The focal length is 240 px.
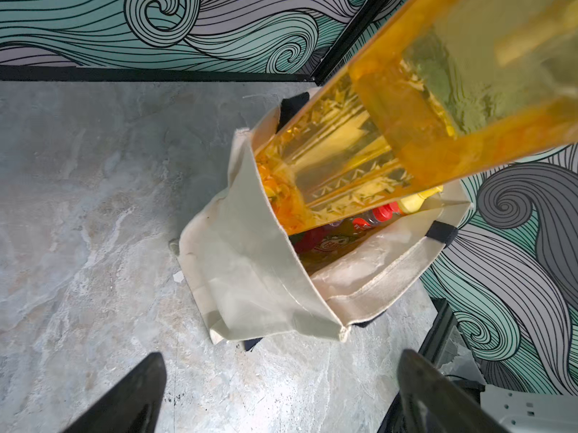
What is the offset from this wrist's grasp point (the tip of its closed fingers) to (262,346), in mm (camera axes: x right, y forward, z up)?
(-39, 277, -137)

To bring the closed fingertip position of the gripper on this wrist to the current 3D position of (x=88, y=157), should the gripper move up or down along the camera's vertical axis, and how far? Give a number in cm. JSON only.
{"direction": "up", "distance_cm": 12.8}

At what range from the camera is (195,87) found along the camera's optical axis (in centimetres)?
47.0

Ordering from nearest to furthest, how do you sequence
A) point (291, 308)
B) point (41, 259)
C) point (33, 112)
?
point (291, 308) → point (41, 259) → point (33, 112)

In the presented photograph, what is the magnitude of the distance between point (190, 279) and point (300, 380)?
232 millimetres

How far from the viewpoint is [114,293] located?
29.1 centimetres

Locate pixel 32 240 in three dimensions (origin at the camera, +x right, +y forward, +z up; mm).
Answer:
(-292, 265, -25)

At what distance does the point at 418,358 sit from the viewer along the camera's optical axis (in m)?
0.09

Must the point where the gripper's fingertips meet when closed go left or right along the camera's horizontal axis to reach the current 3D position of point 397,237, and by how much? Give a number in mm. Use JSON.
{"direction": "right", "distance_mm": 144}

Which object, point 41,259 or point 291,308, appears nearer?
point 291,308

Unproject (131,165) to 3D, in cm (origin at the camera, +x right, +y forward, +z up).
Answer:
(-23.4, 35.3, 7.1)

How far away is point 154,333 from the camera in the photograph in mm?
300

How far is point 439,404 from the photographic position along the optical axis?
7.1 cm

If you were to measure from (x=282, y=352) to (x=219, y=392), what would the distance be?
0.355 ft

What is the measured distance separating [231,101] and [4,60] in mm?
325

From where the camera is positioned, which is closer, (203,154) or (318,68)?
(203,154)

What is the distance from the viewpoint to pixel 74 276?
27.5cm

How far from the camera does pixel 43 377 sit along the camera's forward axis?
0.23m

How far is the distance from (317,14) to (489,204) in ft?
1.89

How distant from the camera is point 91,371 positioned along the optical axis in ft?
0.84

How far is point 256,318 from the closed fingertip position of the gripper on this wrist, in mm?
153

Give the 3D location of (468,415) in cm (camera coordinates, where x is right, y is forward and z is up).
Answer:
(4.7, 6.4, -4.9)

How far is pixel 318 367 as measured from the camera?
41.5 cm

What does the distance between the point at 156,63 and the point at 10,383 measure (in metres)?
0.47

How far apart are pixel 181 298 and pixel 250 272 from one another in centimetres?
17.5

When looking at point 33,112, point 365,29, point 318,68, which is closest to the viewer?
point 33,112

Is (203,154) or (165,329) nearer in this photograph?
(165,329)
